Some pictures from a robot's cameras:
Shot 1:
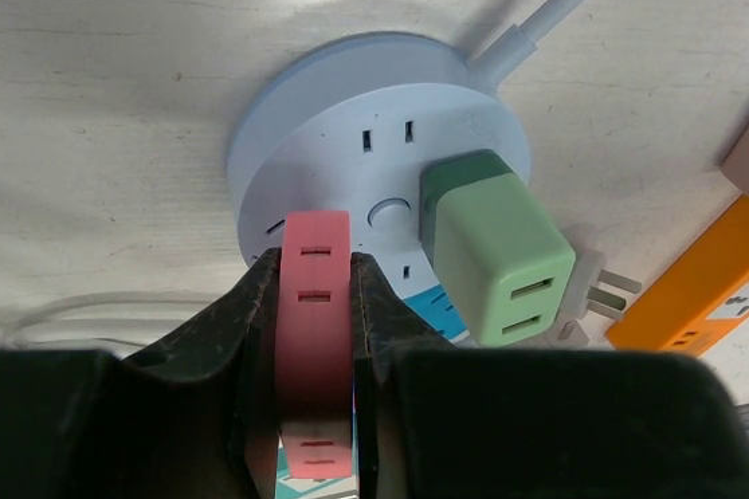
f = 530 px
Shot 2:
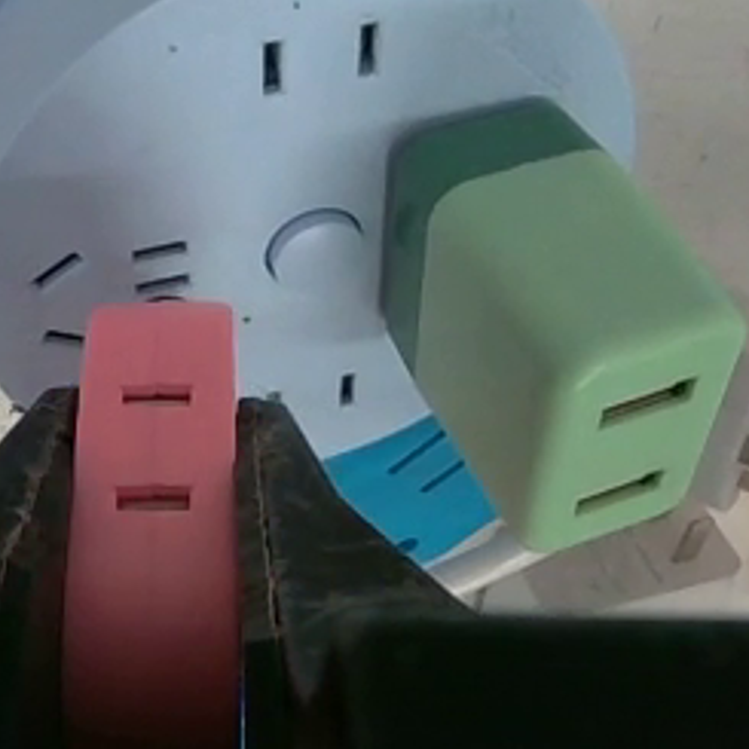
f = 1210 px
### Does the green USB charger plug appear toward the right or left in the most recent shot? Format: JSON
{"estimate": "right"}

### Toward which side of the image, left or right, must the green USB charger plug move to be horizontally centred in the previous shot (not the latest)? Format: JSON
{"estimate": "left"}

